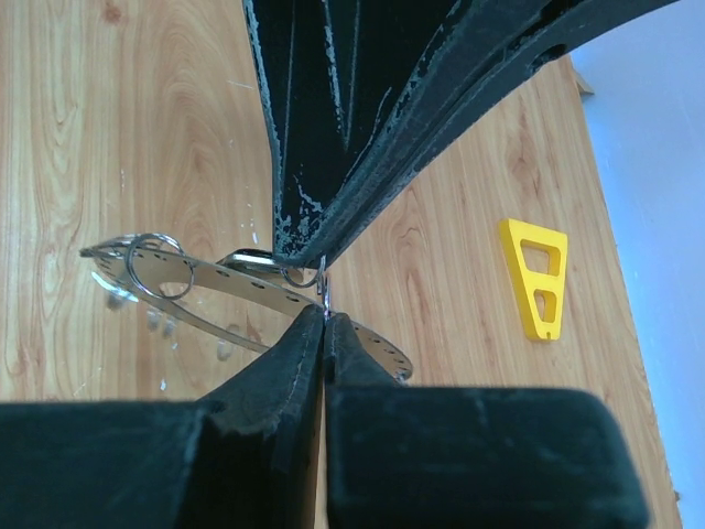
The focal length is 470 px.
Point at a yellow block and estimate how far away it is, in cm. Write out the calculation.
Position in the image: (522, 234)
Edges: (533, 225), (533, 338)
Apparent size = 338 - 225 = 113 px
True size ≈ 12.3 cm
Depth = focal length * true size / apparent size = 470 * 12.3 / 113 = 51.2 cm
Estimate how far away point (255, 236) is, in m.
0.369
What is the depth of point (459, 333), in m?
0.451
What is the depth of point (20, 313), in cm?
28.3
